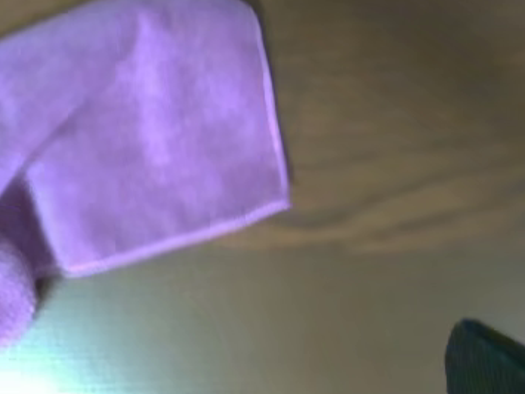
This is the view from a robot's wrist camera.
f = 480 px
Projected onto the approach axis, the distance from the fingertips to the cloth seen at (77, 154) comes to 7.3 inches.
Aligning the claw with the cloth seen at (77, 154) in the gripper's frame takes 2.9 inches left and 1.1 inches down.
